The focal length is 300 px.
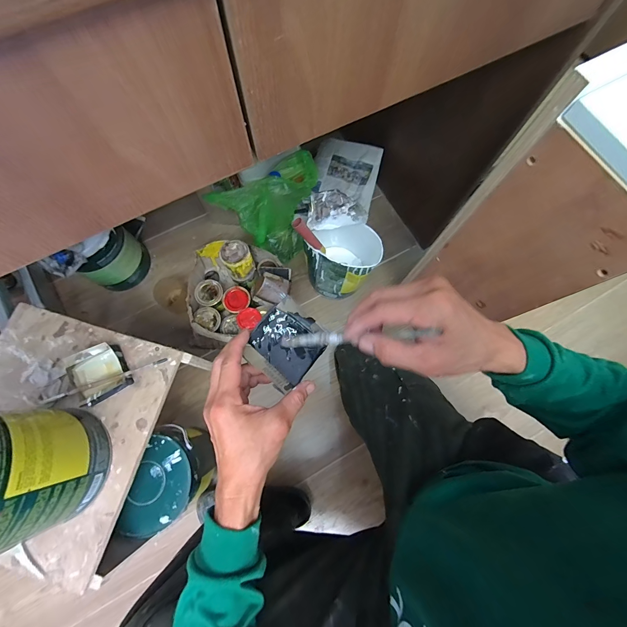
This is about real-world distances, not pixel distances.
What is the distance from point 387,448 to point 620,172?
1.570ft

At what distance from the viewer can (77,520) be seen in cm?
43.5

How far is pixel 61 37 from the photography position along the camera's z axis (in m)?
0.16

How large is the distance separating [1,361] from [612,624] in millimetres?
758

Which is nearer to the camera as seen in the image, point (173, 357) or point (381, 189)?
point (173, 357)

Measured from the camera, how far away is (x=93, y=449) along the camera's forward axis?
16.92 inches

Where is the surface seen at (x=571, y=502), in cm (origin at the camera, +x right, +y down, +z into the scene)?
(22.4, 16.4, 26.3)

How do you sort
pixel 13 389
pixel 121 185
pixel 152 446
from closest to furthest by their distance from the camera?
pixel 121 185, pixel 13 389, pixel 152 446

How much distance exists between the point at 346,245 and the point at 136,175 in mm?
692

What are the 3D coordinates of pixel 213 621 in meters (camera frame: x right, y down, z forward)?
(-0.081, 0.250, 0.245)

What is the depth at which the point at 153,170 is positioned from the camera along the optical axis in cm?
25.3

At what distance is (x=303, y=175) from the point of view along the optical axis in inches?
30.95

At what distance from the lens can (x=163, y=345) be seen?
51.3 cm

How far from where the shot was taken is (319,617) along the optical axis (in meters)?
0.35

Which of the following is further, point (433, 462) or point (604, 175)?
point (433, 462)

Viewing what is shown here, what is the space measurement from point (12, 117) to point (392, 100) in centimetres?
31.7

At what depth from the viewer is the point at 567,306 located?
84.5 centimetres

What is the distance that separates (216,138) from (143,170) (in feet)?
0.21

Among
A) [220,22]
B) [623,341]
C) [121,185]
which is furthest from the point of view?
[623,341]

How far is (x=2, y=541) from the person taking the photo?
1.045 feet

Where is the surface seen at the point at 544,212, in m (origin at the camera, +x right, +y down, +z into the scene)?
(0.280, -0.122, 0.367)

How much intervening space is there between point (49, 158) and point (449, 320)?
0.31 m

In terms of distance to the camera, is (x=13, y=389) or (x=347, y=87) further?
(x=13, y=389)
